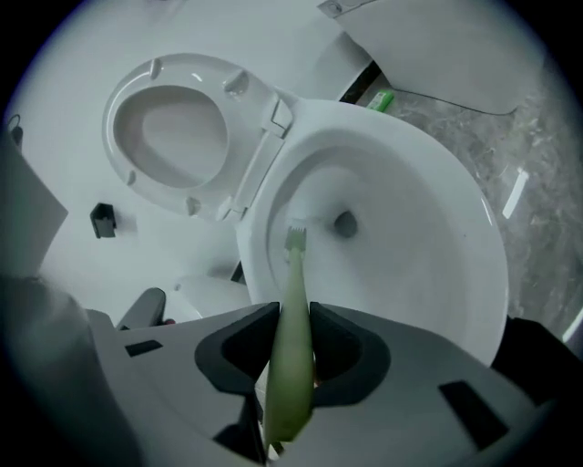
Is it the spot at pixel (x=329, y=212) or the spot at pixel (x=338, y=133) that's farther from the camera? the spot at pixel (x=329, y=212)
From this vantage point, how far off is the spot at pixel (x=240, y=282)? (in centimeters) 129.0 cm
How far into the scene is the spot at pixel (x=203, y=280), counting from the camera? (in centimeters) 79.2 cm
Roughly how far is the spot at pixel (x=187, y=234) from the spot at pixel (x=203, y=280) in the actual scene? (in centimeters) 31.6 cm
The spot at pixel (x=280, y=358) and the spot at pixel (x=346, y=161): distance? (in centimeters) 31.5 cm
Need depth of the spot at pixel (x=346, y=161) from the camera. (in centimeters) 25.4 cm
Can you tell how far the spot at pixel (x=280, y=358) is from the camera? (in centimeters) 7.0 cm
